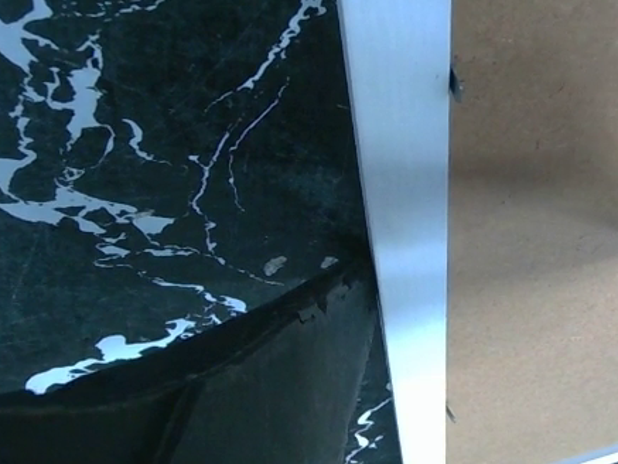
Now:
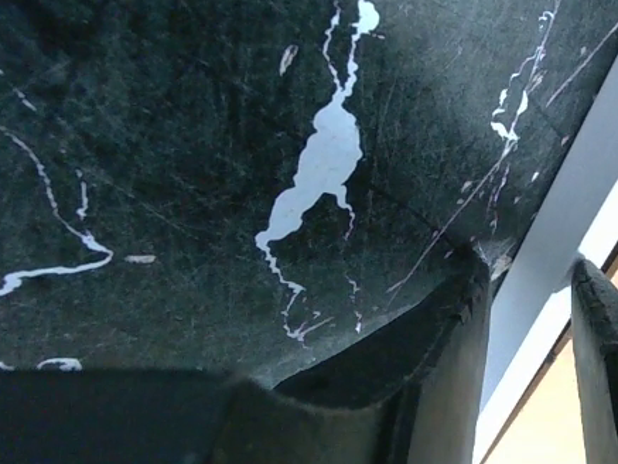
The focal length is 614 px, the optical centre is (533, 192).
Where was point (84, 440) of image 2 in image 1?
on the gripper
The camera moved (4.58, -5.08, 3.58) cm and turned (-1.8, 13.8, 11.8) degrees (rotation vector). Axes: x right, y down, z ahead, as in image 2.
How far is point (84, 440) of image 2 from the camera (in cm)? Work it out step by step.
Same point in image 1: it moves with the camera, so can't triangulate
Depth by eye ≈ 3.1 cm
